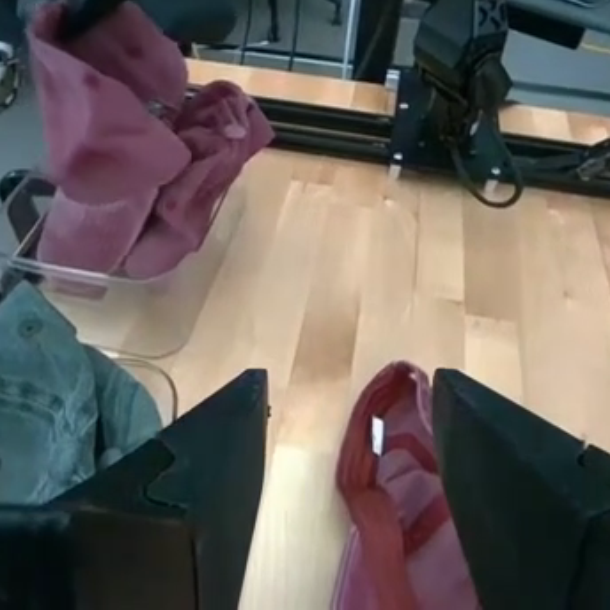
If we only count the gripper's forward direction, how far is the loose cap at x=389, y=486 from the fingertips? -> 229 mm
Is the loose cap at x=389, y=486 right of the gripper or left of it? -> Right
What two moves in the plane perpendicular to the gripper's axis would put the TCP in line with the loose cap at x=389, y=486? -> 53 mm to the right / 202 mm down
